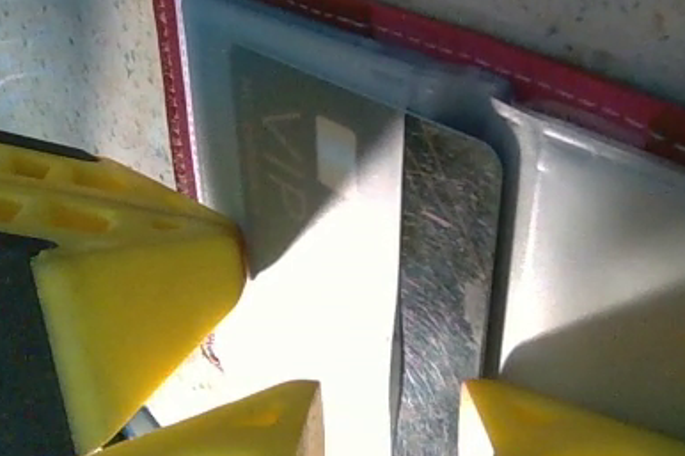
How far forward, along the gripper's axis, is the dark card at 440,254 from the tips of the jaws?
0.6 centimetres
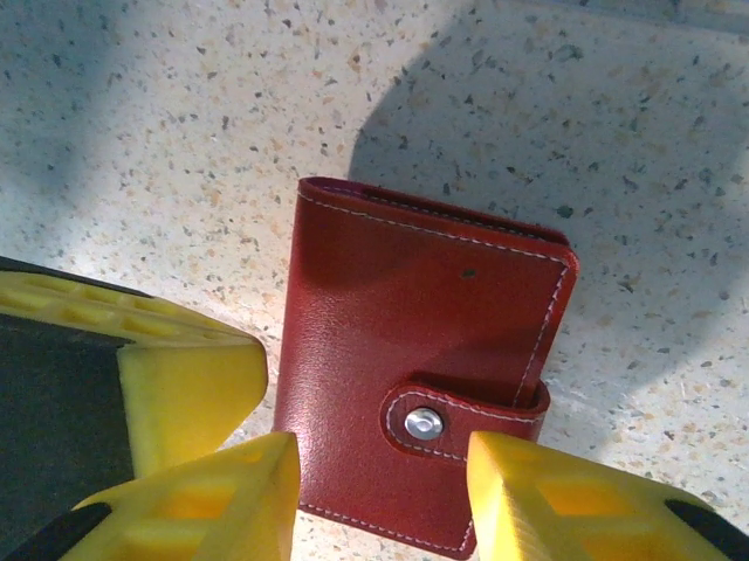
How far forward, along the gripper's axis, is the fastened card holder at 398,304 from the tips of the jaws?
3.2 centimetres
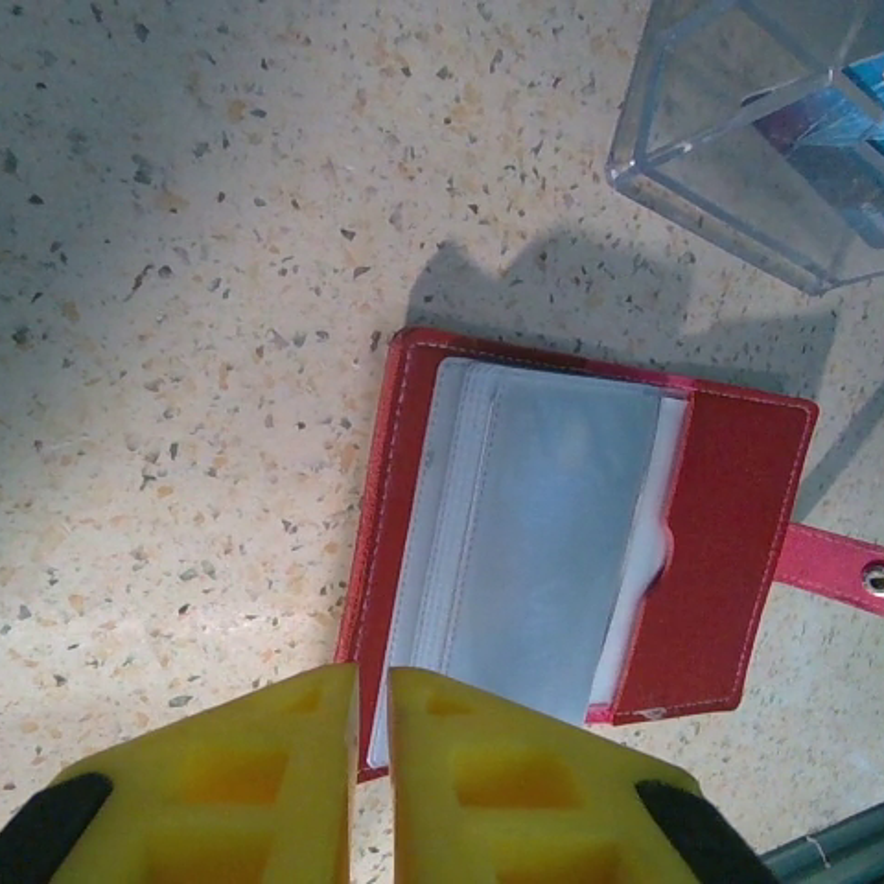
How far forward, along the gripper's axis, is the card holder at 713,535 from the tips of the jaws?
11.1 centimetres
